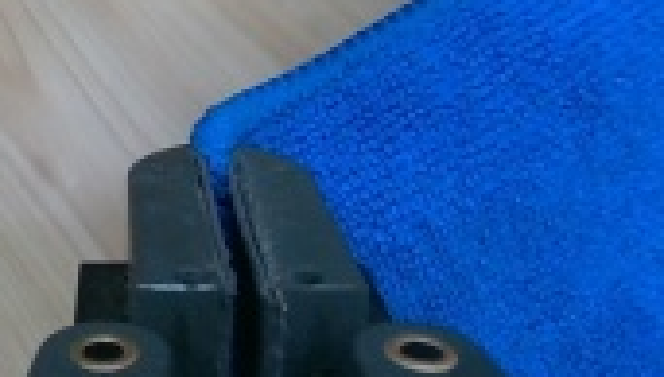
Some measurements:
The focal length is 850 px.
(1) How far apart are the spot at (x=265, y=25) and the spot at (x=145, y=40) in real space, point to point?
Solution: 32 millimeters
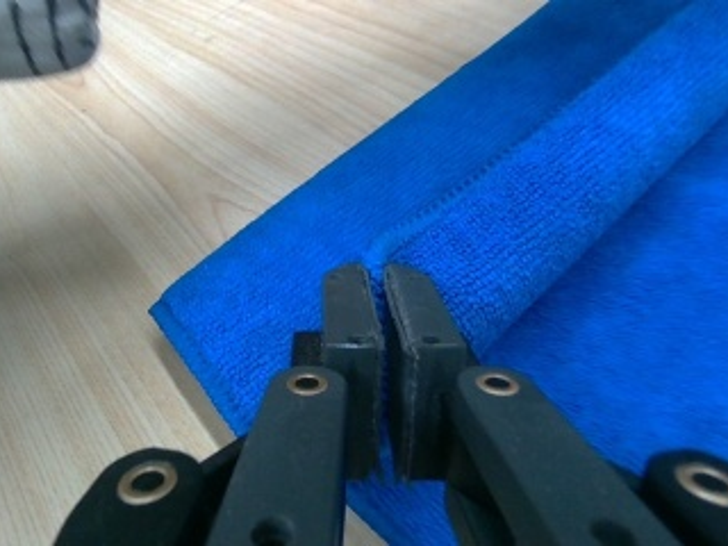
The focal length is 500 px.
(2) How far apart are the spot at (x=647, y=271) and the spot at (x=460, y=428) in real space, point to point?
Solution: 108 millimeters
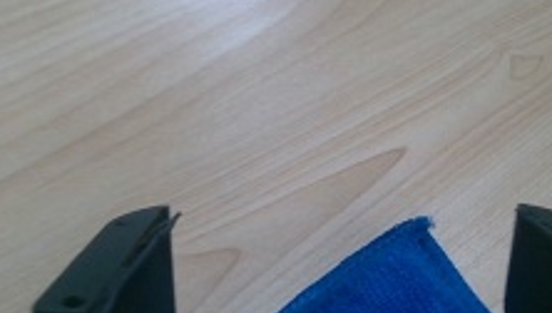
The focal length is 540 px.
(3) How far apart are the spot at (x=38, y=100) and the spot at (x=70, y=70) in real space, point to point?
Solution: 17 millimeters
